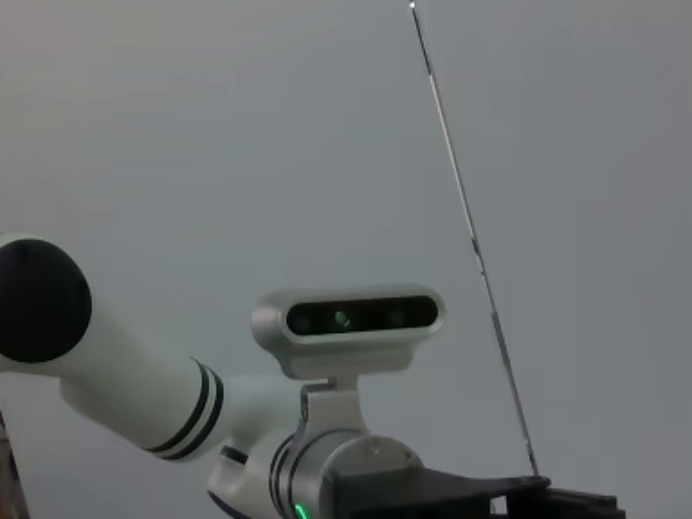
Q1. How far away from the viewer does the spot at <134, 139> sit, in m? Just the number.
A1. 0.888

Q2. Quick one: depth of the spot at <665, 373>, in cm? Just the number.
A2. 88.7

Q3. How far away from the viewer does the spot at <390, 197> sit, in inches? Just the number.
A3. 34.9

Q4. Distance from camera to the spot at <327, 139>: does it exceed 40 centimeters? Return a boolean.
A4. true

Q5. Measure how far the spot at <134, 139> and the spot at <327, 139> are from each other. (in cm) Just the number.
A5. 15.6

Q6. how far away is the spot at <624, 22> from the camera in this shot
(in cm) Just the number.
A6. 87.3

